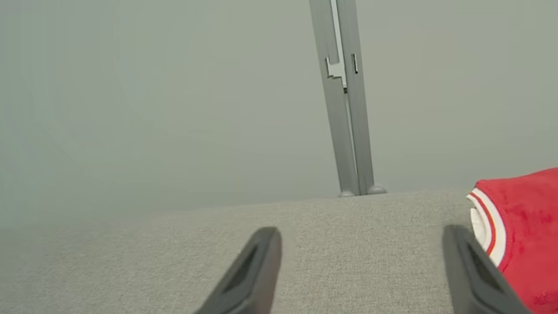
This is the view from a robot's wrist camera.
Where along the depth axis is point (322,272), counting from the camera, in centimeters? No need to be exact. Approximately 33cm.
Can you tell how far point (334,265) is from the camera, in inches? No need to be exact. Approximately 13in.
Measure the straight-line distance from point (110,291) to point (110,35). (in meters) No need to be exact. Approximately 0.39m.
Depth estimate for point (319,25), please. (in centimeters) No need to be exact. Approximately 57cm.
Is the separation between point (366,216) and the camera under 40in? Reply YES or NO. YES.
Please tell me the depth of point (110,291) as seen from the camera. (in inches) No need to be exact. Approximately 15in.
